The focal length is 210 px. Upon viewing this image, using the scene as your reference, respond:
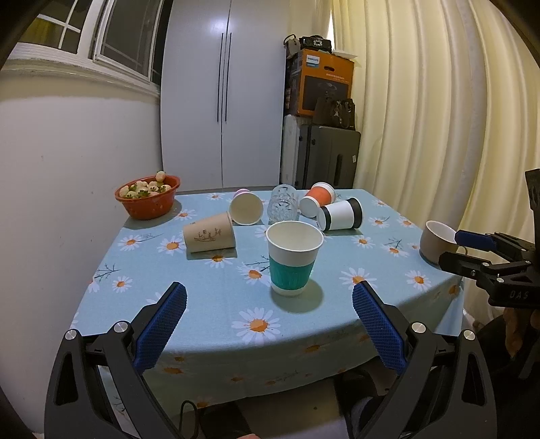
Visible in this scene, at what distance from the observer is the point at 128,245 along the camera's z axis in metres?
0.363

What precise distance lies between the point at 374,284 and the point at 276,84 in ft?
5.478

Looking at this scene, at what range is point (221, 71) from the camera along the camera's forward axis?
1262mm

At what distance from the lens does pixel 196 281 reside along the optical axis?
30.4 cm

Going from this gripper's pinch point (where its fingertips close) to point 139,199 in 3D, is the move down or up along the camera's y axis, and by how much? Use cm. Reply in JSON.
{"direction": "up", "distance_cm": 9.6}

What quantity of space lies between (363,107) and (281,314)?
147.4 centimetres

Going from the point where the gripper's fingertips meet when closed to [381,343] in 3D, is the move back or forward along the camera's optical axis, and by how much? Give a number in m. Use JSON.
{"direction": "back", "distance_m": 0.059}

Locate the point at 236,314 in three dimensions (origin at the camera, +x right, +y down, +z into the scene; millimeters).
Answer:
(-46, 117, 256)

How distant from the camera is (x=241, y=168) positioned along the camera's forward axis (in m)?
1.710

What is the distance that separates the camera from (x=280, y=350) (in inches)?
9.17

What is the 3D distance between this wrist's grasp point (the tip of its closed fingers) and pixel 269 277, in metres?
0.200

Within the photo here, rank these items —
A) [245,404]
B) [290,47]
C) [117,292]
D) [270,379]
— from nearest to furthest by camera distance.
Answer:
1. [117,292]
2. [270,379]
3. [245,404]
4. [290,47]

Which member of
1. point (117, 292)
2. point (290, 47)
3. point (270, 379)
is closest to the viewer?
point (117, 292)

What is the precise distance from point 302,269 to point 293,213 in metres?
0.224

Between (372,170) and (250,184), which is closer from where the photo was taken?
(372,170)

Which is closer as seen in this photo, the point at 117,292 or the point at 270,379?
the point at 117,292

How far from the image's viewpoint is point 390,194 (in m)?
1.119

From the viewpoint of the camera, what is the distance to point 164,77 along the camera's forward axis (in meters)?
1.164

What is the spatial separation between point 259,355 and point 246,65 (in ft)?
5.851

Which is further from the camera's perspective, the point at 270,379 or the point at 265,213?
the point at 265,213

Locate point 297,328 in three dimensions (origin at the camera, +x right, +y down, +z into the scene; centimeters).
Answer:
(3.4, 13.0, 24.1)

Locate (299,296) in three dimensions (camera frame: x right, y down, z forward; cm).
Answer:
(4.2, 10.3, 29.1)

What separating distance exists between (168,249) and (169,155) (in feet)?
4.686

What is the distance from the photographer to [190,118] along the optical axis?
4.578ft

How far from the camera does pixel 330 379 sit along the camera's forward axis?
49.7 cm

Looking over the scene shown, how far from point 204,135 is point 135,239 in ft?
4.459

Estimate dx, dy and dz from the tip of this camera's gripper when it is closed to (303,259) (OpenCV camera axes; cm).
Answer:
(3.9, 0.5, 11.8)
